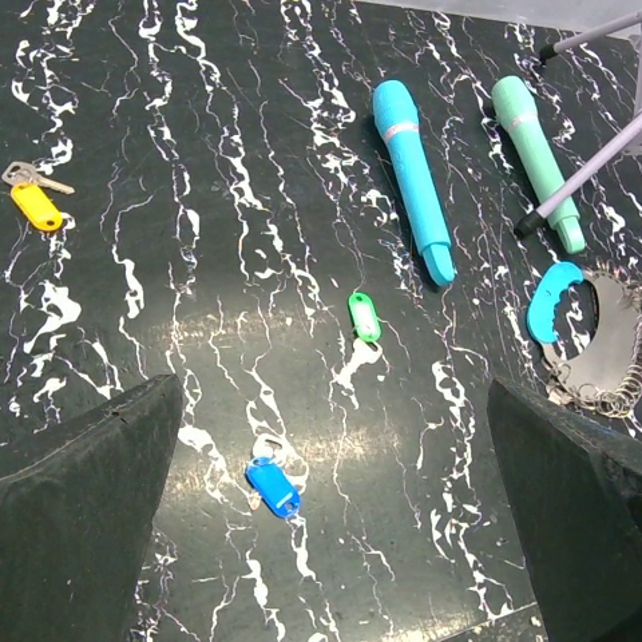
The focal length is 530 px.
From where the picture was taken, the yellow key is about 413 mm away.
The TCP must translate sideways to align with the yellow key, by 248 mm to the left.
